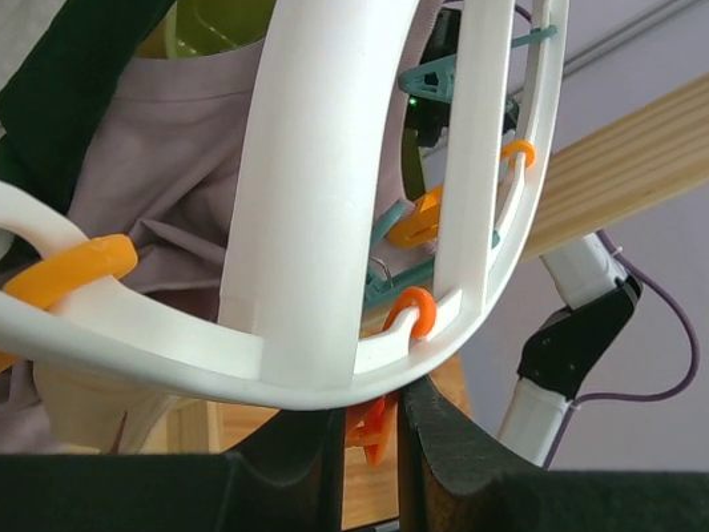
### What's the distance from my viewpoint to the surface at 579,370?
Maybe 47.1 cm.

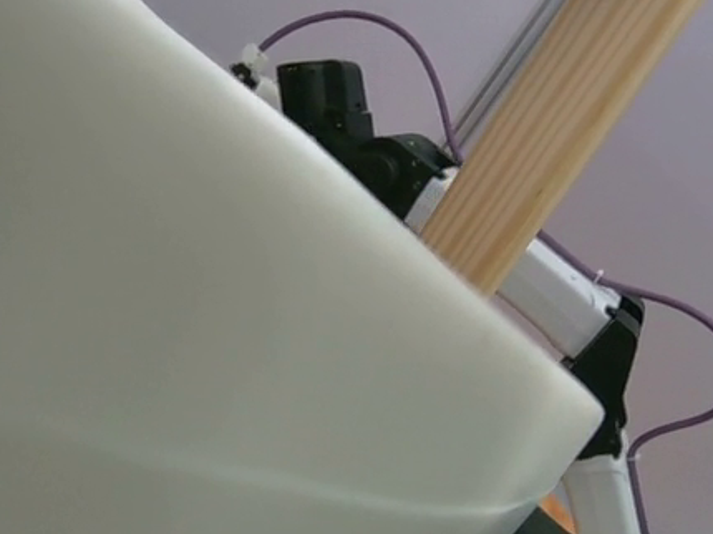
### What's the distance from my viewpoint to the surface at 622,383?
Maybe 47.3 cm.

